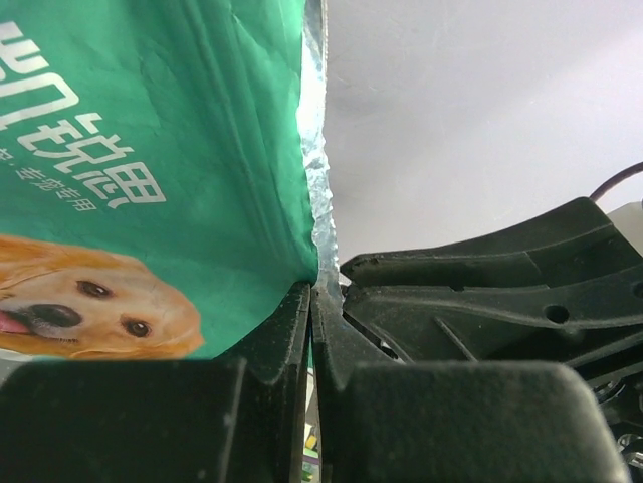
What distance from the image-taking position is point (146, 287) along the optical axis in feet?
0.58

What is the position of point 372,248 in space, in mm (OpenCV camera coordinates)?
(107, 6, 729)

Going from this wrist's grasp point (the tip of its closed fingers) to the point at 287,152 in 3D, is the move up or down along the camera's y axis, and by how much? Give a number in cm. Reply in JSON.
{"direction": "up", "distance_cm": 4.2}

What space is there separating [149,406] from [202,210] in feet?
0.34

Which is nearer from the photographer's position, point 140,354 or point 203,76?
point 203,76

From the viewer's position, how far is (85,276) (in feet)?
0.55

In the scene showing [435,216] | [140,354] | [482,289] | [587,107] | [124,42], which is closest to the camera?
[124,42]

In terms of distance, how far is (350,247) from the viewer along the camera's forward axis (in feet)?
2.43

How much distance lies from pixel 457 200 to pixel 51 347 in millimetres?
580

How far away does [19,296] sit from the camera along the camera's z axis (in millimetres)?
182

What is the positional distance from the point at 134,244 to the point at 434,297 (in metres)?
0.12

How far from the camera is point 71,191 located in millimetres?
118

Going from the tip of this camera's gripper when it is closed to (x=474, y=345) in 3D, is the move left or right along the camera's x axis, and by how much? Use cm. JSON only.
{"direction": "right", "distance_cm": 7.0}

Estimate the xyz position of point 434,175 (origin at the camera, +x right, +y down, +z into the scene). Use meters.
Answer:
(0.193, -0.110, 0.629)

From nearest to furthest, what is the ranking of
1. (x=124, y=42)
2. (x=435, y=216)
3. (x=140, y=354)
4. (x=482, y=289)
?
(x=124, y=42) → (x=482, y=289) → (x=140, y=354) → (x=435, y=216)

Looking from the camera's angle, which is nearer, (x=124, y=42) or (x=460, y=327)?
(x=124, y=42)

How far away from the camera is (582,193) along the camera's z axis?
22.92 inches

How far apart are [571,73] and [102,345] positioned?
614mm

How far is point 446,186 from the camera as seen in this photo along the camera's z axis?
2.077ft

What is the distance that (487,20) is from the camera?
1.694 feet

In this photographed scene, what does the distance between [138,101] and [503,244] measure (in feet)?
0.51

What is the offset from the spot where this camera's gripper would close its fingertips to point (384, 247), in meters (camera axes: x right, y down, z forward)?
(0.130, -0.014, 0.571)

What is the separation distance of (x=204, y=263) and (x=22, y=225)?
6.4 centimetres

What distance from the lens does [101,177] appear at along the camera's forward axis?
114 mm

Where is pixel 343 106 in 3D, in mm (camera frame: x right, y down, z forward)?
(46, -220, 623)

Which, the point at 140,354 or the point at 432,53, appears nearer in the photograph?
the point at 140,354

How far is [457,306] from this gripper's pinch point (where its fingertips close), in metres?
0.06
